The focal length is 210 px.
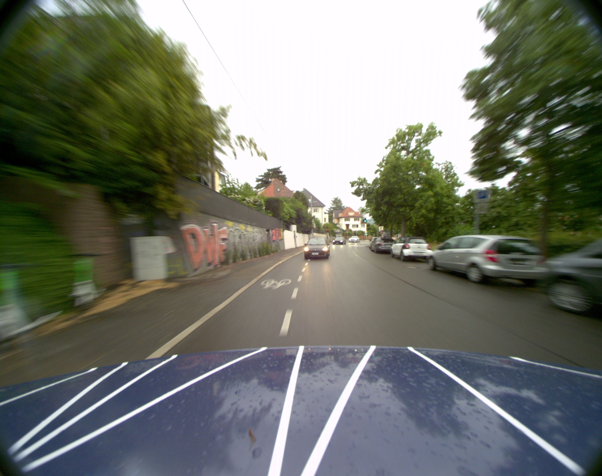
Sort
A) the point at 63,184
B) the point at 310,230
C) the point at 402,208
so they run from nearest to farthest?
the point at 63,184, the point at 402,208, the point at 310,230

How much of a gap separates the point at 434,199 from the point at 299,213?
16.0 m

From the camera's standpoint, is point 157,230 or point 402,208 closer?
point 157,230

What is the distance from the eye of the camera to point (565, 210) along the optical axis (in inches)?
282

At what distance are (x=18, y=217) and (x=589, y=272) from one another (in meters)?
11.9

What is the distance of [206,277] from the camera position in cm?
819

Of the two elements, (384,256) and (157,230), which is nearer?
(157,230)

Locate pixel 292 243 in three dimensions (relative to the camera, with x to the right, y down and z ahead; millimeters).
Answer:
(-1284, 442, 26544)

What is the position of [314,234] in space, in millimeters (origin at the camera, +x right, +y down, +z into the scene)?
(2284, -1151, 40208)

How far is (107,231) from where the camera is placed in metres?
6.18

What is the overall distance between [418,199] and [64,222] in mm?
24117

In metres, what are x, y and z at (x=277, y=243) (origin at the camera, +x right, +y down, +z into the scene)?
(-2.34, 0.27, 19.86)

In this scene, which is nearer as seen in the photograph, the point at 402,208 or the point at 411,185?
the point at 402,208

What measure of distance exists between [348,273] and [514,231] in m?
14.6

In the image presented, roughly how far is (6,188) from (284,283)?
741 cm

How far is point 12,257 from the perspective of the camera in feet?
12.6

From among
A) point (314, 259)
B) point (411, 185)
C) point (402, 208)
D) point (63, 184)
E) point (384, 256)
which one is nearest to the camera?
point (63, 184)

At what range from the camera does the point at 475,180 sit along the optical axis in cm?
750

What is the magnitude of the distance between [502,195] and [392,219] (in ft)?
34.6

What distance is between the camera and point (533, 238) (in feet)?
44.6

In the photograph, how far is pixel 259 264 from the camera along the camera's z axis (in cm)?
1203

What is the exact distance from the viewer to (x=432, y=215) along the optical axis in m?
18.5

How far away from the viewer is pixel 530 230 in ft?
45.7
